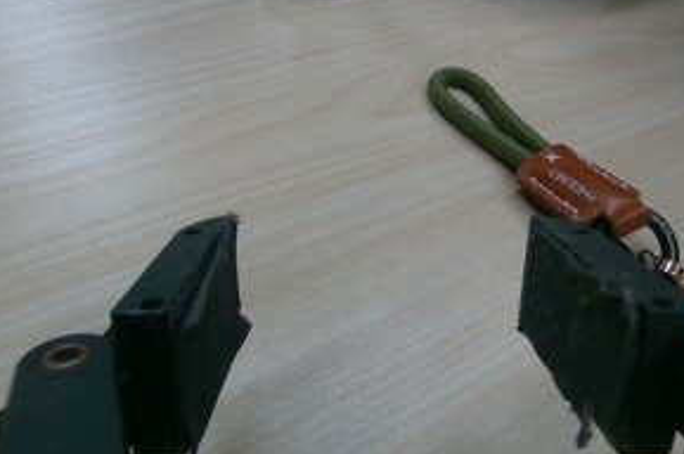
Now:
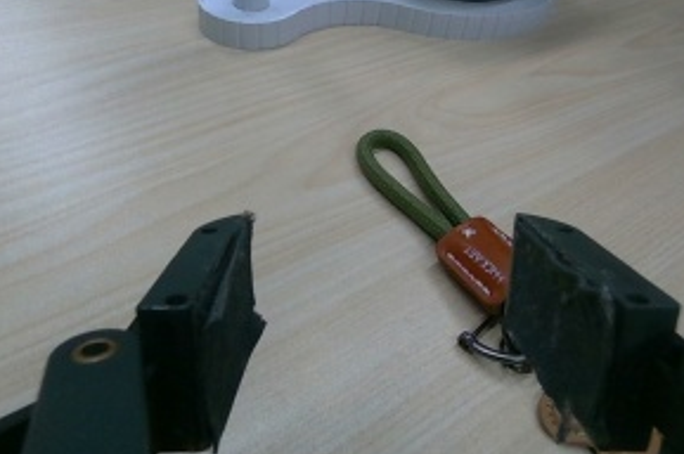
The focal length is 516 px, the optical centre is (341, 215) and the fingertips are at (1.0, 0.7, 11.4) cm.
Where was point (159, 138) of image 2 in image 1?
[227, 66]
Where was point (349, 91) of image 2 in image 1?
[416, 36]
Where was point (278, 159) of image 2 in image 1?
[347, 91]
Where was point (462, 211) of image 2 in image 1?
[543, 141]
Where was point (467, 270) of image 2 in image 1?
[552, 192]
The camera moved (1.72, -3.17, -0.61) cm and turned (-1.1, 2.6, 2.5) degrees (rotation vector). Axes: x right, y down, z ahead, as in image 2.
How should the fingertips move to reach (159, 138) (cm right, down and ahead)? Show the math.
Match in image 1: (227, 66)
Lens distortion: small
Without the rotation = (227, 66) rotated by (1.1, -2.6, -2.5) degrees = (195, 59)
Parallax in y = 59 - 138 = -79 px
Pixels from centre = 59 - 215 = -156 px
Depth = (focal length · move down - pixels from centre · move ahead) / parallax = (516 · (-3.17) - (-156) · (-0.61)) / (-79) = (-1635.72 - 95.16) / (-79) = -1730.88 / (-79) = 21.9 cm
Right of the camera = (x - centre x) · depth / focal length = (159 - 341) · 21.9 / 516 = -7.7 cm
Down from the camera = (y - centre y) · depth / focal length = (138 - 215) · 21.9 / 516 = -3.3 cm
From the fingertips = (right, down, depth) - fingertips = (-7.7, -3.3, 21.9) - (1.0, 0.7, 11.4) = (-8.7, -4.0, 10.5) cm
Between the fingers? no
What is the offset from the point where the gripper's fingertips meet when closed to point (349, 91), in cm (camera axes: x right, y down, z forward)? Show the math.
Match in image 1: (416, 36)
Lens distortion: small
Without the rotation = (416, 36) rotated by (1.1, -2.6, -2.5) degrees = (385, 23)
Parallax in y = 23 - 91 = -68 px
Pixels from centre = 23 - 215 = -192 px
Depth = (focal length · move down - pixels from centre · move ahead) / parallax = (516 · (-3.17) - (-192) · (-0.61)) / (-68) = (-1635.72 - 117.12) / (-68) = -1752.84 / (-68) = 25.8 cm
Right of the camera = (x - centre x) · depth / focal length = (349 - 341) · 25.8 / 516 = 0.4 cm
Down from the camera = (y - centre y) · depth / focal length = (91 - 215) · 25.8 / 516 = -6.2 cm
From the fingertips = (right, down, depth) - fingertips = (0.4, -6.2, 25.8) - (1.0, 0.7, 11.4) = (-0.6, -6.9, 14.4) cm
Between the fingers? no
